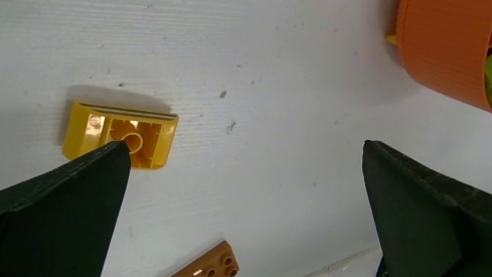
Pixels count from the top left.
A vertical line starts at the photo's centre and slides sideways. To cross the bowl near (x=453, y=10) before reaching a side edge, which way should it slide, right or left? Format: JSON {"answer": "right"}
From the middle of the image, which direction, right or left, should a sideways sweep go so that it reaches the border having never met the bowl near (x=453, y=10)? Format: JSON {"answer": "left"}
